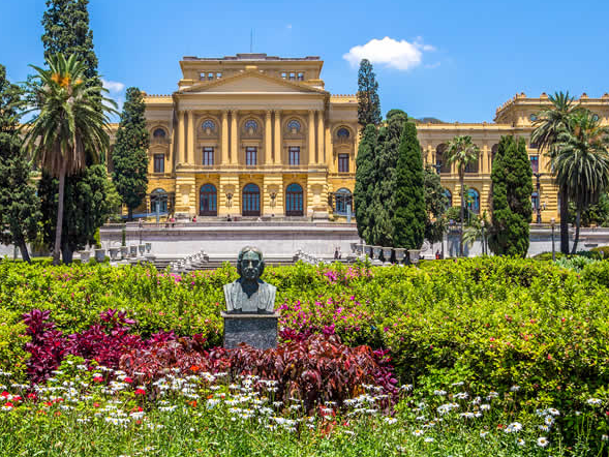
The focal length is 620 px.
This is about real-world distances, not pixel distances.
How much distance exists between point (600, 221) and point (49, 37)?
49.1 m

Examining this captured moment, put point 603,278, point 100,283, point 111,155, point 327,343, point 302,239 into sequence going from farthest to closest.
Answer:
point 111,155
point 302,239
point 603,278
point 100,283
point 327,343

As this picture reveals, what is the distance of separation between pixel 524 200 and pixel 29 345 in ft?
110

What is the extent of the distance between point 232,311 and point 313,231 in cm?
3519

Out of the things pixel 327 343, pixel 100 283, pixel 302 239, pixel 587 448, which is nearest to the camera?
pixel 587 448

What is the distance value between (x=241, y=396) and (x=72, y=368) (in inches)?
104

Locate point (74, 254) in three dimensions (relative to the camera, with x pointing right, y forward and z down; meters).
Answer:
(-12.04, 31.65, 1.38)

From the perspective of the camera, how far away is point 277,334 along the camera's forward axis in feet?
28.2

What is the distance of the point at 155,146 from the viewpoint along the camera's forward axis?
67093 mm

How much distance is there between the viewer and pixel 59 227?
28.4 meters

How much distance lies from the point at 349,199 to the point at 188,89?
20700mm

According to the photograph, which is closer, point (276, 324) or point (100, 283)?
point (276, 324)

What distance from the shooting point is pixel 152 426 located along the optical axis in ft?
19.5

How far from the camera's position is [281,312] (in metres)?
9.73

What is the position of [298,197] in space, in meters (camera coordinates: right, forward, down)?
(-0.70, 63.73, -3.15)

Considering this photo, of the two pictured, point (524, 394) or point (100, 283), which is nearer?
point (524, 394)

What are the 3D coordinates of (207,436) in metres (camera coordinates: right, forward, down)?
(-0.93, 5.87, 1.98)

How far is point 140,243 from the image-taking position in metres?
41.6

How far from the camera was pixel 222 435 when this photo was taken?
5780 millimetres

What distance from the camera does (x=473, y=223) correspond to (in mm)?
47848

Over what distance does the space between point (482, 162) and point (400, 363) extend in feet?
220

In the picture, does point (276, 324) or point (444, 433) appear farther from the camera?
point (276, 324)

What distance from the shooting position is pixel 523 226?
3668cm
